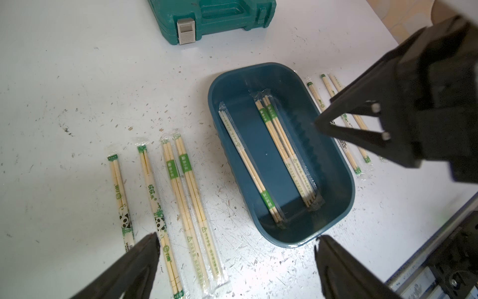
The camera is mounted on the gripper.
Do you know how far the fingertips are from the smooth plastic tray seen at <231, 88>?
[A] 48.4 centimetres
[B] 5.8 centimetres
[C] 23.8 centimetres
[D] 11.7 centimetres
[C] 23.8 centimetres
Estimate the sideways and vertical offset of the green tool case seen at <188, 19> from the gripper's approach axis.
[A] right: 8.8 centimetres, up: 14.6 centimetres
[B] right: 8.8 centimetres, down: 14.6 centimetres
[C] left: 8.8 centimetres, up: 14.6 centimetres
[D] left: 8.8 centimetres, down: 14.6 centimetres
[C] left: 8.8 centimetres, up: 14.6 centimetres
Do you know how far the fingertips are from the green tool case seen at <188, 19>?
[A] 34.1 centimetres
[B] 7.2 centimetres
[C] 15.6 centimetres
[A] 34.1 centimetres
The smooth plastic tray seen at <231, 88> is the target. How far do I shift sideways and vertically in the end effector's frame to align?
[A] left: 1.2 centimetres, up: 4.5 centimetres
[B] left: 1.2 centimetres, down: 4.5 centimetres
[A] left: 1.2 centimetres, up: 4.5 centimetres
